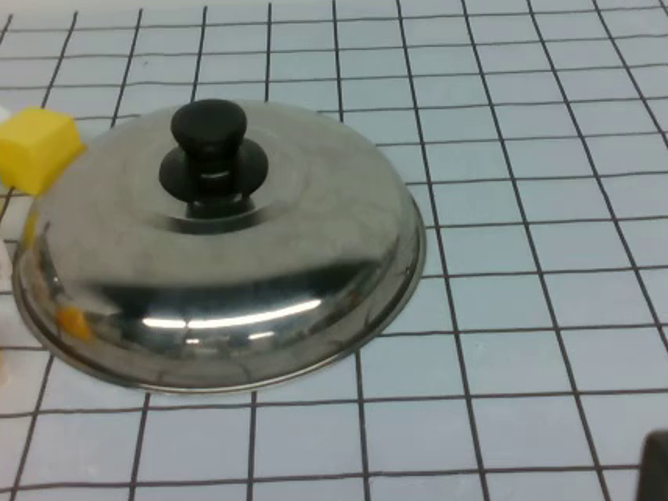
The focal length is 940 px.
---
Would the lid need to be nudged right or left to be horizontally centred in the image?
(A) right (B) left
(A)
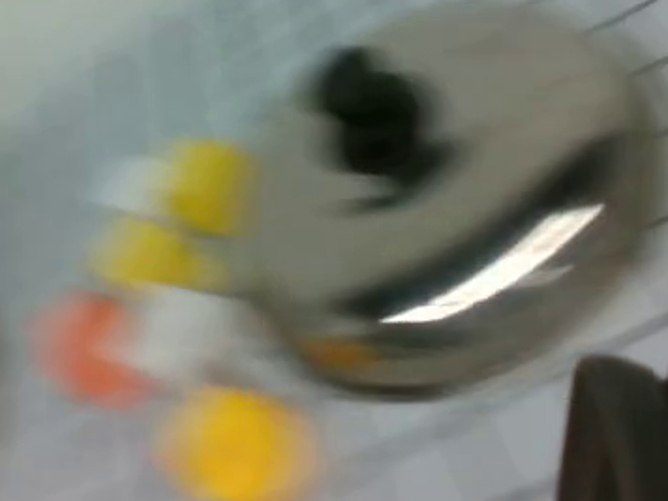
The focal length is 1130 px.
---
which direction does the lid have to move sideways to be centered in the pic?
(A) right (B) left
(B)
